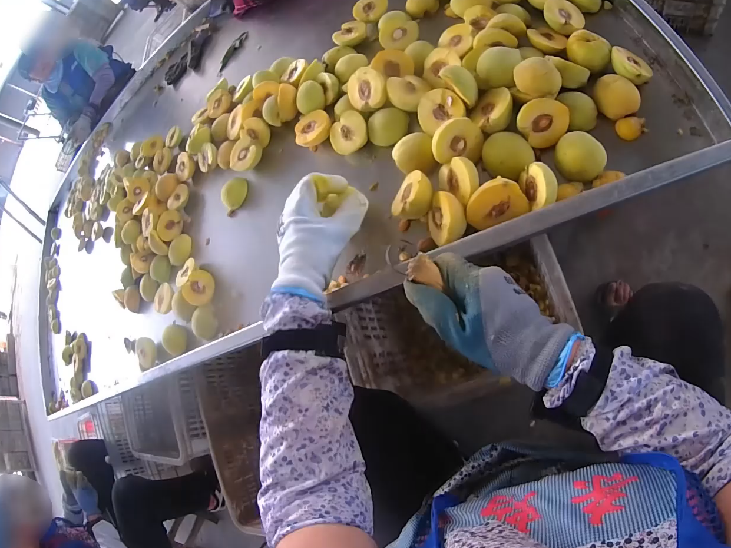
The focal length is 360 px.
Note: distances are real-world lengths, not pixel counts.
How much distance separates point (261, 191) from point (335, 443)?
1.324ft

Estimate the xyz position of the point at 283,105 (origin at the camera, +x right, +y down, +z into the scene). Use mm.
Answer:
(-133, -257, 508)

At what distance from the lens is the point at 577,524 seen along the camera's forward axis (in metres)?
0.172

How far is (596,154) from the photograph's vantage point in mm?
321

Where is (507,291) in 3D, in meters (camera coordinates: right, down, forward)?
(0.115, 0.014, 0.281)

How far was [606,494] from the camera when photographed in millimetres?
178

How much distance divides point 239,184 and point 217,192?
0.083 meters

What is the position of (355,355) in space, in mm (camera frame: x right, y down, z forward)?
(-18, 132, 580)

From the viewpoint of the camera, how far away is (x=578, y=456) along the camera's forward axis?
0.942 ft

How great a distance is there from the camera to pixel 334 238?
14.58 inches

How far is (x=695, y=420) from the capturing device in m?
0.174

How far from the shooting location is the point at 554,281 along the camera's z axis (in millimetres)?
466

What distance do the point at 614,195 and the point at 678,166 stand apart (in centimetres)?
8.8

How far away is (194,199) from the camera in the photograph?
652 mm

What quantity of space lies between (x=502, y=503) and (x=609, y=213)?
609mm

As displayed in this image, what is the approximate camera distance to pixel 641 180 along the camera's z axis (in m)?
0.268

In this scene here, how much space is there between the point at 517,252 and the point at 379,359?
1.045 feet
